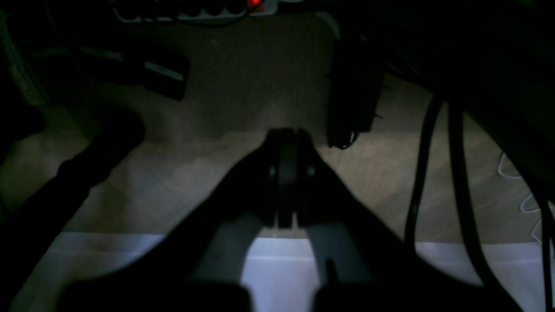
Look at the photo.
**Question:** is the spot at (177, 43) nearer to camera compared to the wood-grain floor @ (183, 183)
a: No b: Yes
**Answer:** b

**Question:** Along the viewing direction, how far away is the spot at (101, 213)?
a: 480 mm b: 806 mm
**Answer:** b

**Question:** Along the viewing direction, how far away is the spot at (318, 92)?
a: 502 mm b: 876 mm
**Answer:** a

